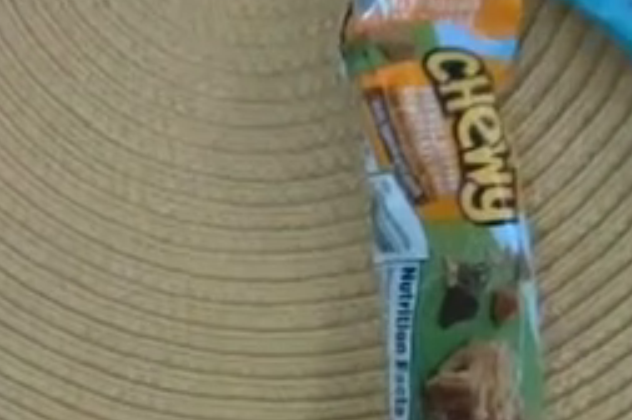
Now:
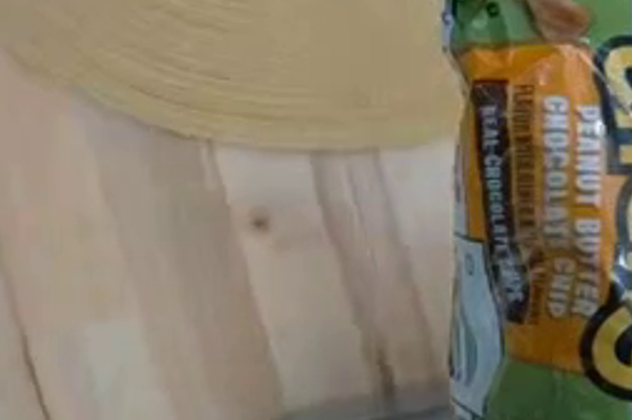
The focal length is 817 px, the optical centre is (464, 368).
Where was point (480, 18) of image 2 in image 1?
moved
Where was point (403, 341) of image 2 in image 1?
out of view
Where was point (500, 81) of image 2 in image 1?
moved
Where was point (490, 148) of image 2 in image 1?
moved
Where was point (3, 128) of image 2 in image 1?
out of view
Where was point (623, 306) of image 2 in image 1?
moved
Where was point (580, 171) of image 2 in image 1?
moved
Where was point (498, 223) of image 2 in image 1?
moved
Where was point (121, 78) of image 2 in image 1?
out of view
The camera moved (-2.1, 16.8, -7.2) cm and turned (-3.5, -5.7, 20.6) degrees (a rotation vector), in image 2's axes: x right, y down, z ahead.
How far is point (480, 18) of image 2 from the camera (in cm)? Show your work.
Same point in image 1: it moved, so can't triangulate
Depth by eye ≈ 7.7 cm
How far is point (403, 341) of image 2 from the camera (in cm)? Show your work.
Same point in image 1: out of view, so can't triangulate
Depth by eye ≈ 29.0 cm
